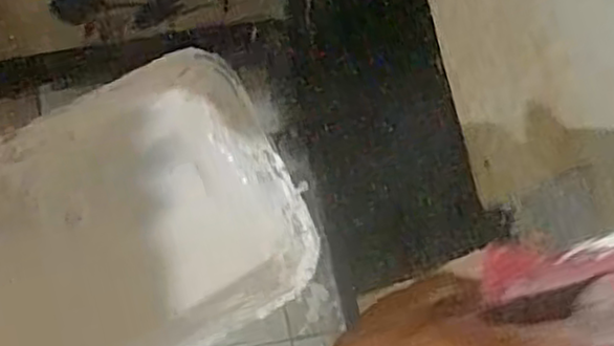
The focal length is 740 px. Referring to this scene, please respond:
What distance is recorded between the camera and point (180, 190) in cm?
35.1

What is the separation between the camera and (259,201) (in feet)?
1.166

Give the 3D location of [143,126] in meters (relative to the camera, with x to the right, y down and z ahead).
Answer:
(-0.077, -0.022, 0.344)

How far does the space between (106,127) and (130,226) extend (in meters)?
0.049

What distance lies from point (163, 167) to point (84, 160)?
3.8 centimetres

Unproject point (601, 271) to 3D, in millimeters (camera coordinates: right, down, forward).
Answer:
(115, 39, 304)

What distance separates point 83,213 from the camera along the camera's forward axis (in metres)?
0.343

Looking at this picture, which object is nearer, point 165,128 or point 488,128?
point 165,128

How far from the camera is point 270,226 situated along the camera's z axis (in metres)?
0.354

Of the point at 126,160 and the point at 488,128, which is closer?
the point at 126,160

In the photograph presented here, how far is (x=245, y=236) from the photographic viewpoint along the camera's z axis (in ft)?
1.163

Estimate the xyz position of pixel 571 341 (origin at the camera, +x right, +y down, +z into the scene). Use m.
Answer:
(0.095, 0.061, 0.278)

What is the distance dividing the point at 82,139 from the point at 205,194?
0.209ft

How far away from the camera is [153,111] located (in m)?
0.344

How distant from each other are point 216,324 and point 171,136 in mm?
92

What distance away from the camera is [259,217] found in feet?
1.163

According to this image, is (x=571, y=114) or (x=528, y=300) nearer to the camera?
(x=528, y=300)

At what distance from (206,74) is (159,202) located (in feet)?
0.240

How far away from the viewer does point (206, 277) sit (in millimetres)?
352

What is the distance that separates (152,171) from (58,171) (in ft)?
0.145

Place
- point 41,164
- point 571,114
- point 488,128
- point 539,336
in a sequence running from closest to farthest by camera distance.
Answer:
point 539,336, point 41,164, point 571,114, point 488,128

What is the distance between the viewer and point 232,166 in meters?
0.354

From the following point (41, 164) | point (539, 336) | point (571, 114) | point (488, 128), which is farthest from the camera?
point (488, 128)
